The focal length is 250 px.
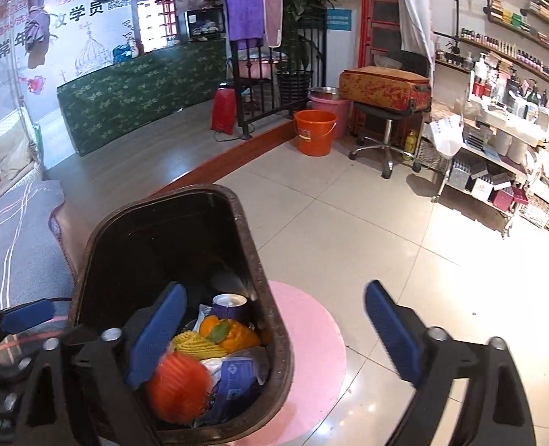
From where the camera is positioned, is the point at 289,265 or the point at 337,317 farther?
the point at 289,265

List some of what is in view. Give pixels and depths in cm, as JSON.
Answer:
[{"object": "pink round mat", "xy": [315, 359], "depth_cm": 39.1}, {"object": "orange bucket", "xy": [315, 131], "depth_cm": 144.7}, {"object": "suitcase", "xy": [384, 85], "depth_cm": 104.8}]

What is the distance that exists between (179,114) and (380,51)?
6.212 feet

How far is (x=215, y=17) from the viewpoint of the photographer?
2008mm

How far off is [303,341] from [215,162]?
116.8 centimetres

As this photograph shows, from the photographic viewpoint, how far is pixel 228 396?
0.867 ft

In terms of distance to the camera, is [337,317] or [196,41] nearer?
[337,317]

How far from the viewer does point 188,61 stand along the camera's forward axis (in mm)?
2040

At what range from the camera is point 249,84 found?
4.437ft

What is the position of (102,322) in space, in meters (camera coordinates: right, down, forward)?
(-0.195, 0.114, 0.211)

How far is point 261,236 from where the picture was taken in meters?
1.06

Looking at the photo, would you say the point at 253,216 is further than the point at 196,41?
No

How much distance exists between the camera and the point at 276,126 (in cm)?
162.4

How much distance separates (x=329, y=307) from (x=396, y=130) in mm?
1349

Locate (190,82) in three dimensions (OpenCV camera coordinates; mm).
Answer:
(-891, -1476, 2176)

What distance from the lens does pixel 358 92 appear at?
3.945 ft

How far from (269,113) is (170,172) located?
2.534ft

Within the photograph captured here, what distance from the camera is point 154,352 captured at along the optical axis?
7.4 cm
